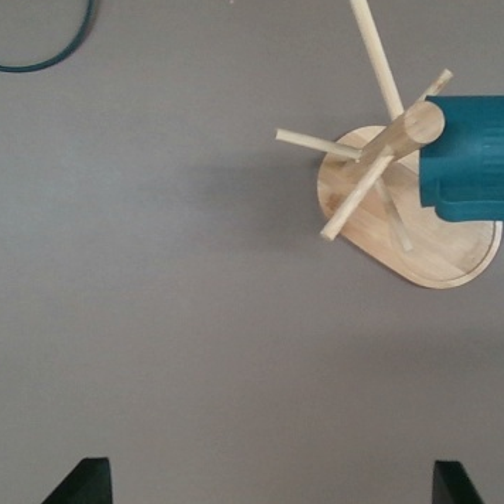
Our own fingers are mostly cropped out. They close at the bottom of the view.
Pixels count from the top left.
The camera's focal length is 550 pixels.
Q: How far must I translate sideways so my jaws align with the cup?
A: 0.134 m right
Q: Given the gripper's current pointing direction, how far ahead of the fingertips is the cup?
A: 0.202 m
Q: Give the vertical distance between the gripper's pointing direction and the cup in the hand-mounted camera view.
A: 0.126 m up
